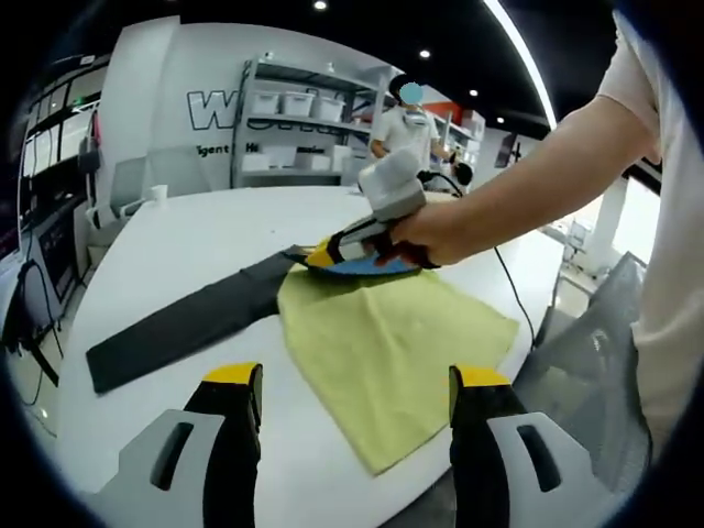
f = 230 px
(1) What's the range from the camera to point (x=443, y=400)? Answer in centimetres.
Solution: The depth is 22.2 centimetres.
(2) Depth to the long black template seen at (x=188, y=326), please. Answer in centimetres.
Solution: Estimated at 24.9 centimetres.
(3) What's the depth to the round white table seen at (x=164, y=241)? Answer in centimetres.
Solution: The depth is 43.2 centimetres.
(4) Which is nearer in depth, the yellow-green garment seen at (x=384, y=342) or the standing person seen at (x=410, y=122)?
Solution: The yellow-green garment is the nearer one.
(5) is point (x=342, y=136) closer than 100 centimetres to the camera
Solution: no
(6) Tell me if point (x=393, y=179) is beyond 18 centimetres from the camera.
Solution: yes
